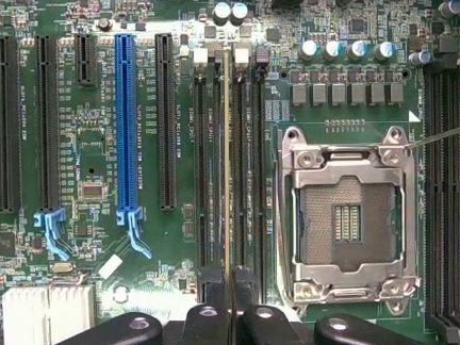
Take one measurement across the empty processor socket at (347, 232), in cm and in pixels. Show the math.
Physical size: about 8.4 cm
Edges: (347, 145), (347, 301)
Apparent size = 301 - 145 = 156 px
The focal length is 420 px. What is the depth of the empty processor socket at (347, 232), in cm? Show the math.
Depth = focal length * physical size / apparent size = 420 * 8.4 / 156 = 22.6 cm
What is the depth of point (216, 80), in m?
0.220
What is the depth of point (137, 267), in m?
0.224
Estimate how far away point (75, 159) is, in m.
0.223
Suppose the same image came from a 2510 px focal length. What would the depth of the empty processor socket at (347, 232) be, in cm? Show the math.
Depth = focal length * physical size / apparent size = 2510 * 8.4 / 156 = 135.2 cm
